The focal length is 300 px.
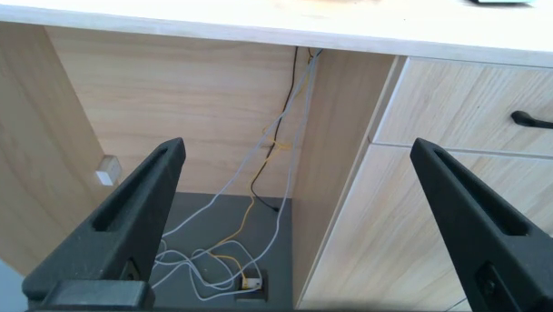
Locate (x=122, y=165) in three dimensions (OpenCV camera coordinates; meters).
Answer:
(-0.609, 0.036, 1.197)

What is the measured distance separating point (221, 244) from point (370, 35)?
101.8cm

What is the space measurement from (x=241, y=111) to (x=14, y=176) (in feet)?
2.02

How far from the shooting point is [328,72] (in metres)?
0.69

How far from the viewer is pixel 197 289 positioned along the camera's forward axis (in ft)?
3.47

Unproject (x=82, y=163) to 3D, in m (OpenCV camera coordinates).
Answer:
(-0.644, 0.024, 1.005)

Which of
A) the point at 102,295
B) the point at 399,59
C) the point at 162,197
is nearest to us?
the point at 102,295

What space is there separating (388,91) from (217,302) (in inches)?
38.05

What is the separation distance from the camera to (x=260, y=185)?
1.26 metres

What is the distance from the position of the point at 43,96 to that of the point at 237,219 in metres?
0.75

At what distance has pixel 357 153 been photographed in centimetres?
43.6

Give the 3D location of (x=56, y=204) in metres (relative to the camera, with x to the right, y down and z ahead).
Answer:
(-0.655, 0.144, 0.903)

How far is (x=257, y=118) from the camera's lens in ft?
3.31

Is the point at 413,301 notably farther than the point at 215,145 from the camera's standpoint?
No

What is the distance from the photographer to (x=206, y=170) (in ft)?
3.95

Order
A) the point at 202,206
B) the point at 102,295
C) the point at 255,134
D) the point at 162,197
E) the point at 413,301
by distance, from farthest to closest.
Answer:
the point at 202,206, the point at 255,134, the point at 413,301, the point at 162,197, the point at 102,295

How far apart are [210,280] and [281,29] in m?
1.00

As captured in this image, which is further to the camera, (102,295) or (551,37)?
(551,37)

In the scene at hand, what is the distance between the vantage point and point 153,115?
1.01 metres

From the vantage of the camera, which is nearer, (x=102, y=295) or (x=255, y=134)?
(x=102, y=295)

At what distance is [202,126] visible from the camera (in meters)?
1.04

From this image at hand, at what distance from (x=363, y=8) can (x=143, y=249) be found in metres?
0.36

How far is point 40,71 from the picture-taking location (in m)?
0.81
